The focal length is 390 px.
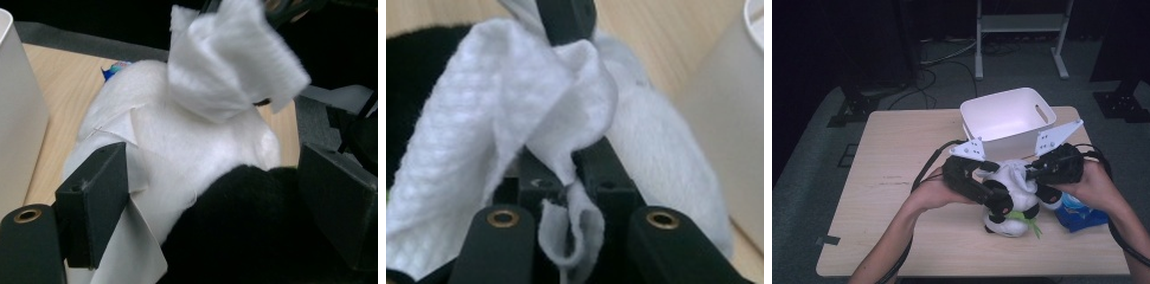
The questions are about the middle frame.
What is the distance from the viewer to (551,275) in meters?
0.079

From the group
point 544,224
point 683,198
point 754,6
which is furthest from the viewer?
point 754,6

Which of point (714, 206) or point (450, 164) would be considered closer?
point (450, 164)

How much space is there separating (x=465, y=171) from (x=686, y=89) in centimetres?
25.0

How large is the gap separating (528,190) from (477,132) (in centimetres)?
2.1

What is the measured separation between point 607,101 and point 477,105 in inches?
1.29

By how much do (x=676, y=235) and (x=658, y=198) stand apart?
0.149ft

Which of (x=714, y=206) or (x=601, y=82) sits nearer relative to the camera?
(x=601, y=82)

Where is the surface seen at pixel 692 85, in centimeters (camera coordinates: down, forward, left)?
(-4.2, 30.3, -8.7)

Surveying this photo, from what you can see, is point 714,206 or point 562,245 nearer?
point 562,245

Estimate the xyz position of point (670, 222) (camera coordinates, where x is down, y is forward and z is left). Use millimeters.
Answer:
(15, 75, -17)

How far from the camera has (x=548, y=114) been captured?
9.5cm

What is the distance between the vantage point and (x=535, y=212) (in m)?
0.083

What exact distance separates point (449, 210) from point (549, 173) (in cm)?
3.1

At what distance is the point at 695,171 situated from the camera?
13.4 cm

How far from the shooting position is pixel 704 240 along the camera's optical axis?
70mm

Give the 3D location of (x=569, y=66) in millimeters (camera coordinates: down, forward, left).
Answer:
(-19, 97, 2)

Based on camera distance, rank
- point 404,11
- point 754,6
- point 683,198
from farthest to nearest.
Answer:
point 404,11, point 754,6, point 683,198

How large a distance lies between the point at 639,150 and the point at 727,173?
20.2cm

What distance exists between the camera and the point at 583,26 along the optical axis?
0.366ft

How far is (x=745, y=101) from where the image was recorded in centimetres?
25.5

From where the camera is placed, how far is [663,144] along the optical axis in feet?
0.440

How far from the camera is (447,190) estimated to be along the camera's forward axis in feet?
0.312
